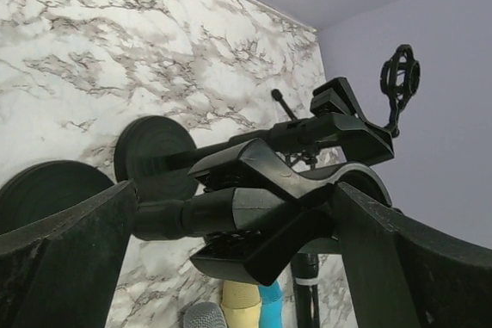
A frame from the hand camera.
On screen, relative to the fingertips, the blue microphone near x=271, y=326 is lower.
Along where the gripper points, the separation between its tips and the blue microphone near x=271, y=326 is 0.8 in.
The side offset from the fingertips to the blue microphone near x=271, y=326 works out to 1.5 in to the right.
